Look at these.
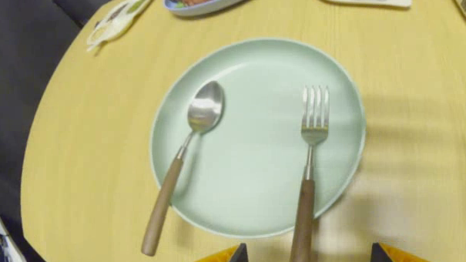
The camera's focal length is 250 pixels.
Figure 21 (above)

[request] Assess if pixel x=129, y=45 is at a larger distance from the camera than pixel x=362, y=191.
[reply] yes
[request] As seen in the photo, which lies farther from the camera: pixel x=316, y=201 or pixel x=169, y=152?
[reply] pixel x=169, y=152
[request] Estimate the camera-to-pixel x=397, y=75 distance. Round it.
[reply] about 0.20 m
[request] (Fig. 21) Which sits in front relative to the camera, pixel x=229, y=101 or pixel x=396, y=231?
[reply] pixel x=396, y=231
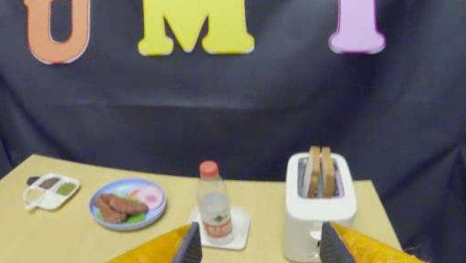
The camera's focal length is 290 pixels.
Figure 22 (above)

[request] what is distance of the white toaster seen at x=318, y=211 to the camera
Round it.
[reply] about 0.43 m
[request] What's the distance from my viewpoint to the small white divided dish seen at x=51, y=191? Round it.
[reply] about 0.70 m
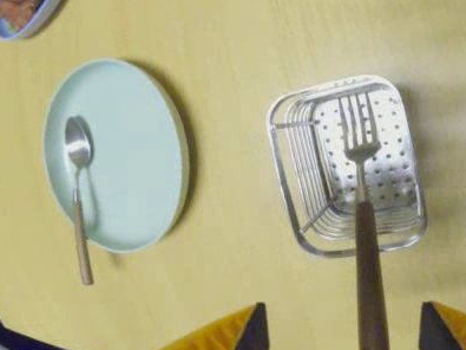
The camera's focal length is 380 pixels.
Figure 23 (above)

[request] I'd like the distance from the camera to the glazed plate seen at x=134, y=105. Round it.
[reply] about 0.36 m
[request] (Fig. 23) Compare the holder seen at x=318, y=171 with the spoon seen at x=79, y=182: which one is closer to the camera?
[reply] the holder
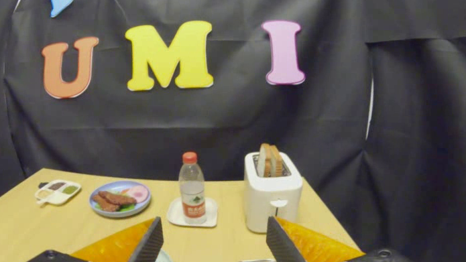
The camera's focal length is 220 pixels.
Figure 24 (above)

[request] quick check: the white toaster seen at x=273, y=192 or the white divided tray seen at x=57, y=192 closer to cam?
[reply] the white toaster
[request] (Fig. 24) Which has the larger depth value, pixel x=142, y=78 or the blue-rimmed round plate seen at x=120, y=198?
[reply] pixel x=142, y=78
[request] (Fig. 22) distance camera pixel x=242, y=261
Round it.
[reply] about 0.52 m
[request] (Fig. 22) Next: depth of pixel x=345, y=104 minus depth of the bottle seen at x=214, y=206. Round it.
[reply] about 0.30 m
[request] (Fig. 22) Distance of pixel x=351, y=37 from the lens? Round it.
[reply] about 0.70 m
